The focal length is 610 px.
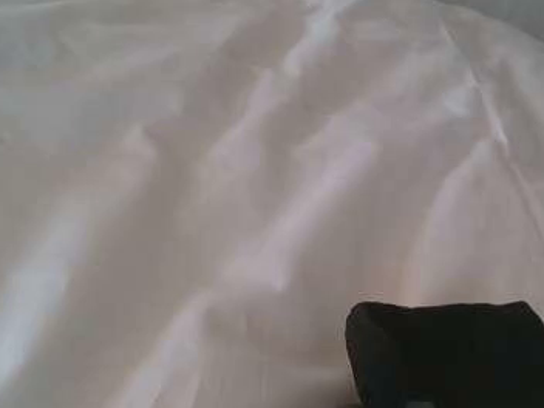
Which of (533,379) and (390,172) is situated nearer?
(533,379)

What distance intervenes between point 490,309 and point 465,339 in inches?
1.02

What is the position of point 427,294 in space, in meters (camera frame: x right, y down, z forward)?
(0.074, 0.043, 0.281)

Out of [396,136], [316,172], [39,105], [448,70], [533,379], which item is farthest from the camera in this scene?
[448,70]

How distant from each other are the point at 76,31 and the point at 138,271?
22.1cm

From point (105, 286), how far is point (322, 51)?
0.398m

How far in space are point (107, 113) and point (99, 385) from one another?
19.2cm

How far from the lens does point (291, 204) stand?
0.317 m

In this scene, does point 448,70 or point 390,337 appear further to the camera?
point 448,70

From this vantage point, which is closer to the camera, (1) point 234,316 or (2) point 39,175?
(1) point 234,316

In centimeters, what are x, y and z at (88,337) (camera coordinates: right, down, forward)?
(-5.8, 4.3, 19.9)

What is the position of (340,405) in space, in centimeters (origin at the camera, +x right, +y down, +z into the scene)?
(2.4, 7.0, 20.4)

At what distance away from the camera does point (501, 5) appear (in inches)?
123.26

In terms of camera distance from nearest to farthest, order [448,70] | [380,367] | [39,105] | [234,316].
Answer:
[380,367] < [234,316] < [39,105] < [448,70]

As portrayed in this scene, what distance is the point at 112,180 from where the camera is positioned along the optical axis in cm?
29.1

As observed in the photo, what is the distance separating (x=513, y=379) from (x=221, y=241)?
0.140 metres

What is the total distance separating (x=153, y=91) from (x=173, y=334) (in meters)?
0.208

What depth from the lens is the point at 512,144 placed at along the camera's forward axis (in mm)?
513

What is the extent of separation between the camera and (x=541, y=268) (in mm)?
333

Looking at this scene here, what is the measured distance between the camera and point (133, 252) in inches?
9.77

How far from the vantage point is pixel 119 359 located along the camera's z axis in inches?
7.62

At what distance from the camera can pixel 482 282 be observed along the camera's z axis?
304mm

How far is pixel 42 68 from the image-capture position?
0.351 meters
